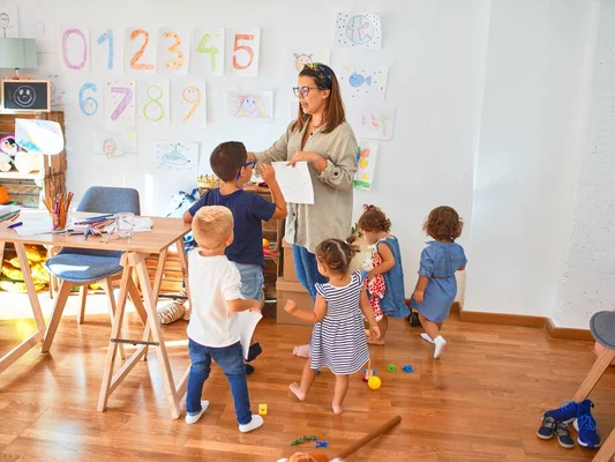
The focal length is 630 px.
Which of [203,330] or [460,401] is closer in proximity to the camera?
[203,330]

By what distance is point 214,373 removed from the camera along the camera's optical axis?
3.10 meters

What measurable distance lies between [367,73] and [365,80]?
1.7 inches

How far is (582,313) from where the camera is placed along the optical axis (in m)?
3.68

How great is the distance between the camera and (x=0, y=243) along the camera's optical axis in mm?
3100

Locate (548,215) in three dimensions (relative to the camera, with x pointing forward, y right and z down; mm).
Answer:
(3753, 1424, -92)

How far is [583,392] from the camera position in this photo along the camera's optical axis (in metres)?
2.82

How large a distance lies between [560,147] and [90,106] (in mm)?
2975

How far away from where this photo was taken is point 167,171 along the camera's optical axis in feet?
13.9

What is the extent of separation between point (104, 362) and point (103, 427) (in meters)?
0.64

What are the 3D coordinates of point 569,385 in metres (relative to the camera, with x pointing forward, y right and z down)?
(3.14, 1.29, 0.76)

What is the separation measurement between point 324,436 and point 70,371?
1.33 m

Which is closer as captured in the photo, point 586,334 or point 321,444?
point 321,444

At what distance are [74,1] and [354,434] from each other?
323cm

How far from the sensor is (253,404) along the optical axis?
2828 mm

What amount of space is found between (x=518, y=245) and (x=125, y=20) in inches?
112

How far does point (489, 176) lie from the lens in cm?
374

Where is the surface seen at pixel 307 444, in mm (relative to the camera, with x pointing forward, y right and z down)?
(2541, 0, 855)

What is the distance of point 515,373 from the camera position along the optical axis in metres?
3.24

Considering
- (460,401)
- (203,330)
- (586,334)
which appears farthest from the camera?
(586,334)

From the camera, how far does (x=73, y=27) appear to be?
4102 mm

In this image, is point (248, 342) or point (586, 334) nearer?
point (248, 342)

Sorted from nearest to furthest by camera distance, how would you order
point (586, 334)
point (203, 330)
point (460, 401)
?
1. point (203, 330)
2. point (460, 401)
3. point (586, 334)
